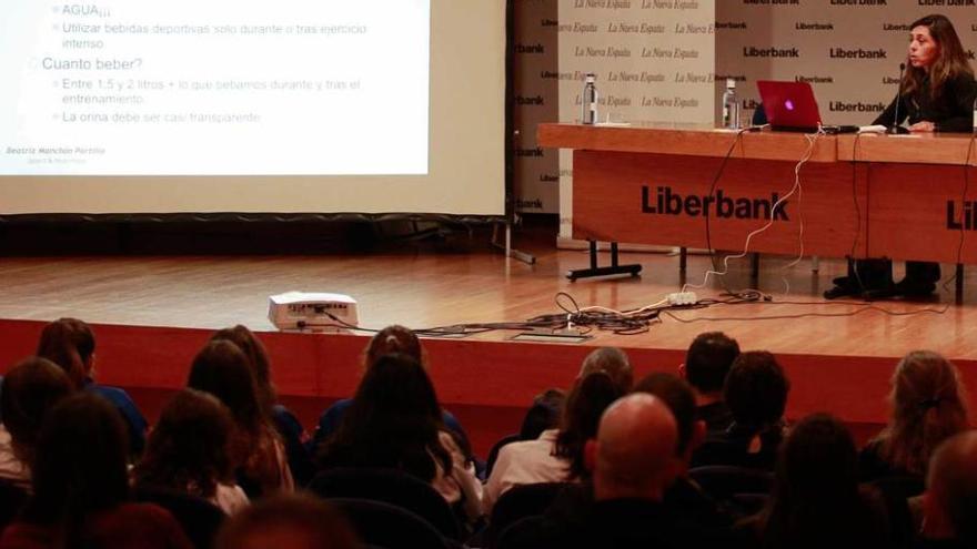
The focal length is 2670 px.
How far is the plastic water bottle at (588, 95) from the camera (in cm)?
1524.8
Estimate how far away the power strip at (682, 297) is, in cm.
1345.9
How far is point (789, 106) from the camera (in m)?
13.66
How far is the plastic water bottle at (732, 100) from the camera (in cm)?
1447.8
